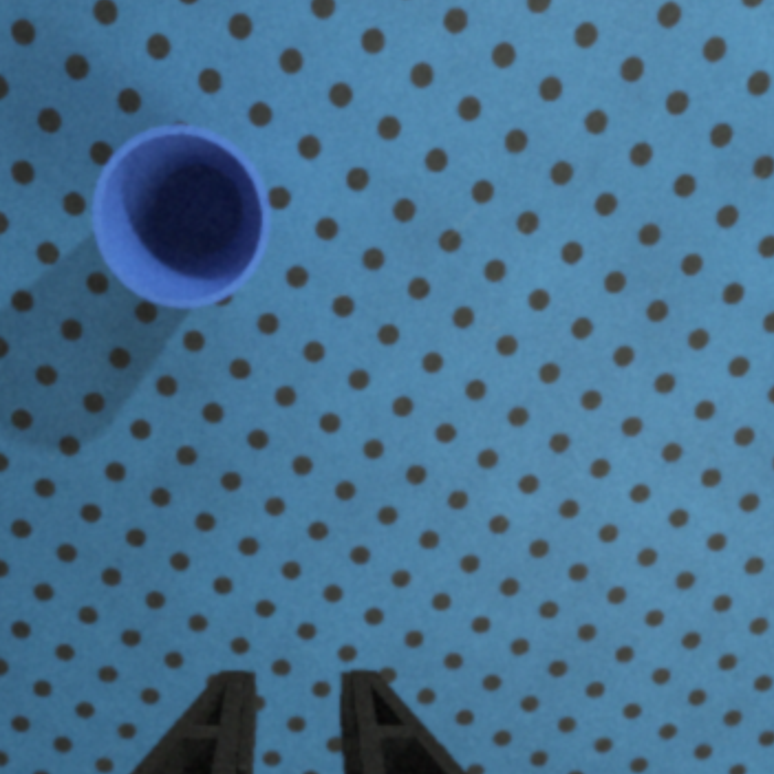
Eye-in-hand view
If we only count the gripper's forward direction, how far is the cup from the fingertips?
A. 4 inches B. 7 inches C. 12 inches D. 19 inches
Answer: C.
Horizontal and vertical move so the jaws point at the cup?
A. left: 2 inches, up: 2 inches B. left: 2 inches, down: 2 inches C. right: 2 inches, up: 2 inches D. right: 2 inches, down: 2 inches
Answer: A.
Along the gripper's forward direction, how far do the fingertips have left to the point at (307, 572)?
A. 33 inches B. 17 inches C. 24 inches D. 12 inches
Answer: D.
